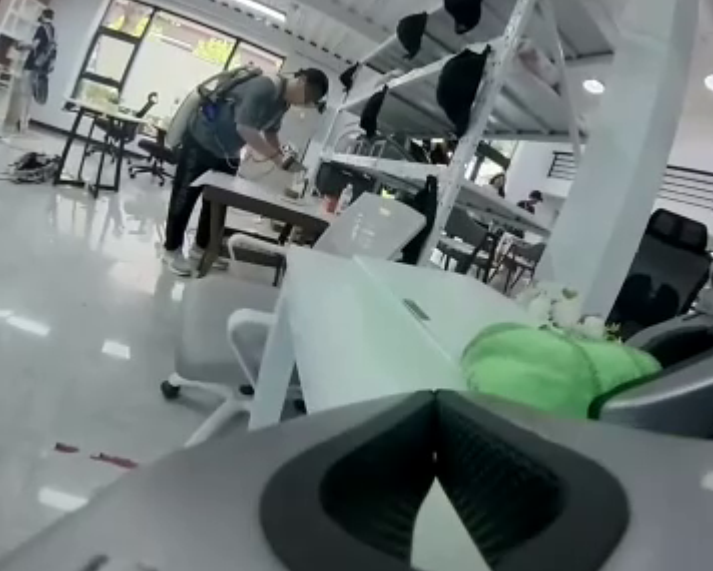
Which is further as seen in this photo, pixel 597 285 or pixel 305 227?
pixel 305 227

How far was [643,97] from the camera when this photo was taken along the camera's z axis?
1.817ft

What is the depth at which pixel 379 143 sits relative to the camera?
1616mm

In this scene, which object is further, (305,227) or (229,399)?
(305,227)

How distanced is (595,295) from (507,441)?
0.97 meters

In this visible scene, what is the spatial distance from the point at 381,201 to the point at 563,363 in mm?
913

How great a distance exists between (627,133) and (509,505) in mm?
1091

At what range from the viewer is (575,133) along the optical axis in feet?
2.56

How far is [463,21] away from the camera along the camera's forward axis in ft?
2.54

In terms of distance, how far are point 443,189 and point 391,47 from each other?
154.9cm

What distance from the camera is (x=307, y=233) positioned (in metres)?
1.59

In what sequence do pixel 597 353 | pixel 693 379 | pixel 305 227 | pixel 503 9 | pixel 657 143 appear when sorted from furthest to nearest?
pixel 305 227, pixel 503 9, pixel 657 143, pixel 597 353, pixel 693 379

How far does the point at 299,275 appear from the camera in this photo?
43.7 cm

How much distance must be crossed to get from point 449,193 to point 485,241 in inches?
43.50

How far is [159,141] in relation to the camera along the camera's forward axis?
3.31 m

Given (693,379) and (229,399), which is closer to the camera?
(693,379)

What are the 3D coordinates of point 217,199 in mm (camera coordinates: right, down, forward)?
(-655, -379, 1362)

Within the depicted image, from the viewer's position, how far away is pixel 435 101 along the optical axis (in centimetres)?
129.4

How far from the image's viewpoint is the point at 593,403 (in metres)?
0.11

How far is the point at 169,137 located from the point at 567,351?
89.70 inches

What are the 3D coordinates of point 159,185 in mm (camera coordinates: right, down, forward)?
(-2505, -1151, 3492)

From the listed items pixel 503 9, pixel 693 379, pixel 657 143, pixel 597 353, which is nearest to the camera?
pixel 693 379

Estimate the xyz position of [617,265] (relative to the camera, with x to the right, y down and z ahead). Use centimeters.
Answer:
(82.5, -4.2, 73.4)
